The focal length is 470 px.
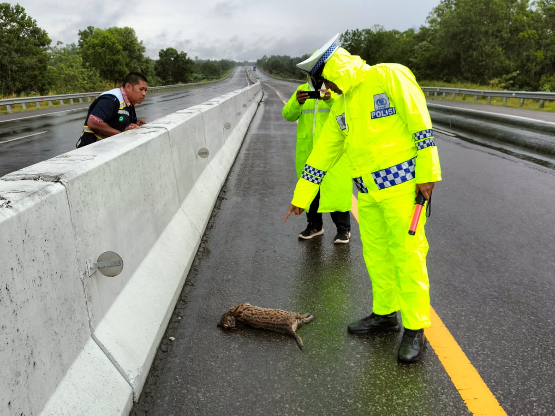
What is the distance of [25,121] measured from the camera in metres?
19.2

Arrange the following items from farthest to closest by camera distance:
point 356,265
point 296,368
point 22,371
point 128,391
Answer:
point 356,265, point 296,368, point 128,391, point 22,371

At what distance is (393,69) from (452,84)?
4636cm

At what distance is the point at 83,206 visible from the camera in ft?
7.85

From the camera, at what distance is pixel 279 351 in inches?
120

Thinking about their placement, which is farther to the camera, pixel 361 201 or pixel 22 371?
pixel 361 201

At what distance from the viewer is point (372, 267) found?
131 inches

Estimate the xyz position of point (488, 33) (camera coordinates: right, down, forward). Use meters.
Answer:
(19.85, -16.48, 44.96)

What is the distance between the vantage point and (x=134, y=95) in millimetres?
5252

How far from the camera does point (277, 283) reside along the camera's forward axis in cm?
406

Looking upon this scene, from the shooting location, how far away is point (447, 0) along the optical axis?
51179mm

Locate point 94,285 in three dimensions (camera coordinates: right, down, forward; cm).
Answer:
(-97, 41, 244)

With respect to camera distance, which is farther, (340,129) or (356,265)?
(356,265)

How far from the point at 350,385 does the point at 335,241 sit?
2485mm

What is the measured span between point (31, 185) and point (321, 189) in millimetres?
3140

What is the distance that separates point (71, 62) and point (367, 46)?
42609 mm

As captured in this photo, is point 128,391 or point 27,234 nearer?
point 27,234

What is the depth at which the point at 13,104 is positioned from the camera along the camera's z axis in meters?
25.2

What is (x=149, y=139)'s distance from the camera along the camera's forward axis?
12.1ft

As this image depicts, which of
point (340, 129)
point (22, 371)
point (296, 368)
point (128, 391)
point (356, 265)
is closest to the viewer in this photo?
point (22, 371)

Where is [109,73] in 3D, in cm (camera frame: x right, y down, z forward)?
(-2411, -1930, 6580)

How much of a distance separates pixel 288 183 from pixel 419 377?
5215mm

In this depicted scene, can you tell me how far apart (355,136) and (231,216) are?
3153mm
